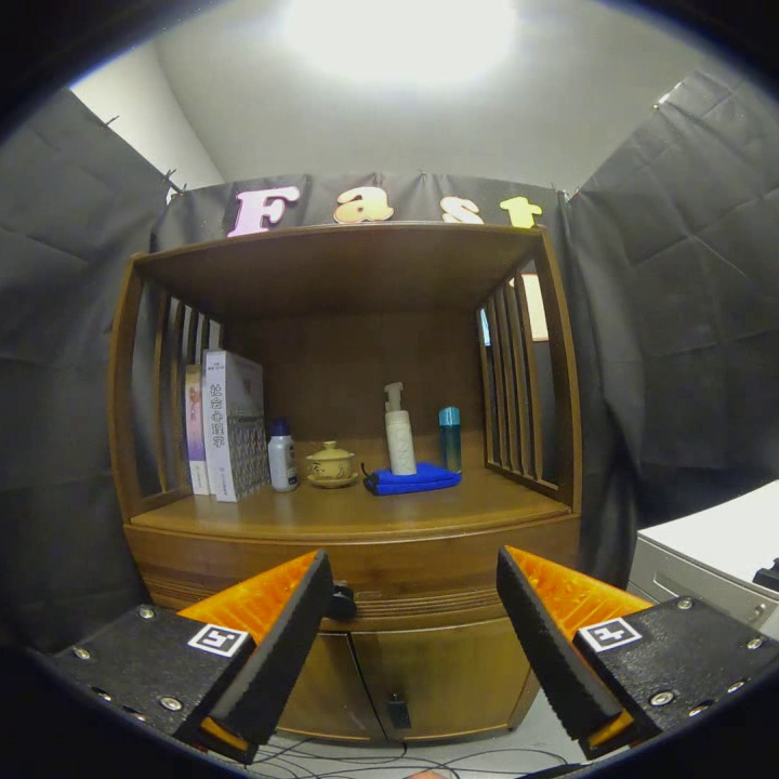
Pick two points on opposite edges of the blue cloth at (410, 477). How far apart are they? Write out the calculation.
Actual span ~ 14.0 cm
Endpoints: (365, 483), (456, 472)
Span in pixels = sqrt((456 - 365)**2 + (483 - 472)**2) = 92 px
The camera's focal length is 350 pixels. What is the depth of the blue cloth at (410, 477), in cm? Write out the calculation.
Distance = focal length * actual span / span in pixels = 350 * 14.0 / 92 = 53.3 cm
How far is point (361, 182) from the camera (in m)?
1.238
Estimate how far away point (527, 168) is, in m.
1.812
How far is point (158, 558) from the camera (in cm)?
30.4
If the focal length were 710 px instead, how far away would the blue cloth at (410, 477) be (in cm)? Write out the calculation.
Distance = focal length * actual span / span in pixels = 710 * 14.0 / 92 = 108.0 cm
